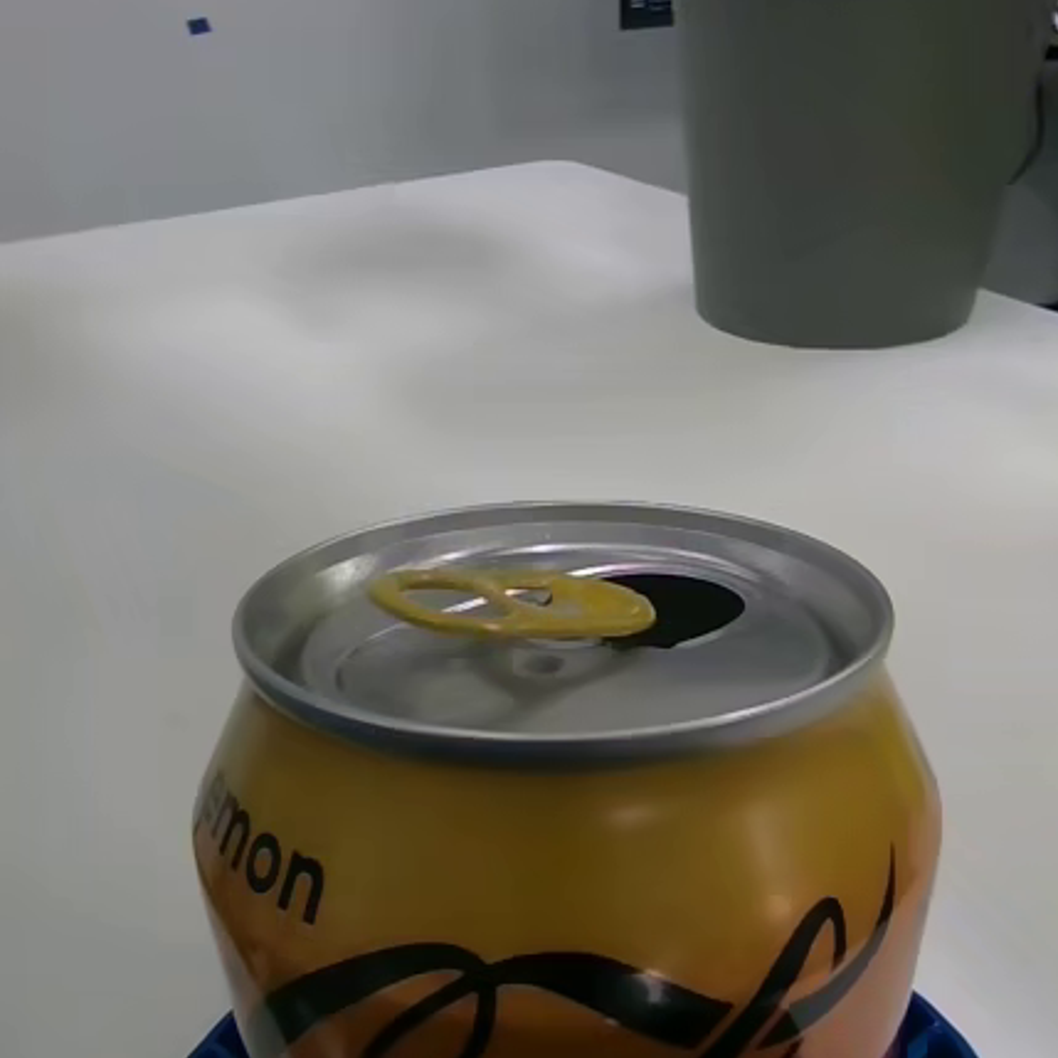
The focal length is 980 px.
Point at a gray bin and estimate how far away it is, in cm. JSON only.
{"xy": [857, 97], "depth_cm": 43.4}
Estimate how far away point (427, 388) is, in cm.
49.7
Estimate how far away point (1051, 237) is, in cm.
236.4
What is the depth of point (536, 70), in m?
1.68
